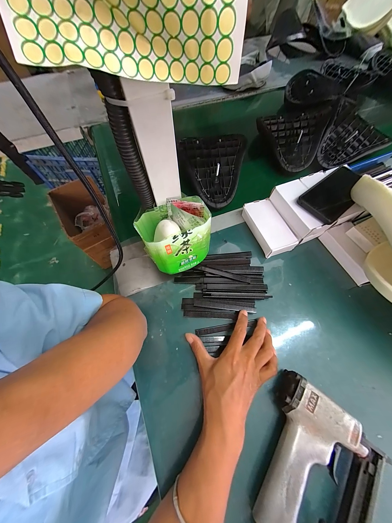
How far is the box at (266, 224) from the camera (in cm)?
37.9
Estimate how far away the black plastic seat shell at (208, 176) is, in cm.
44.5
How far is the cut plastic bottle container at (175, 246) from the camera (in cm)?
28.0
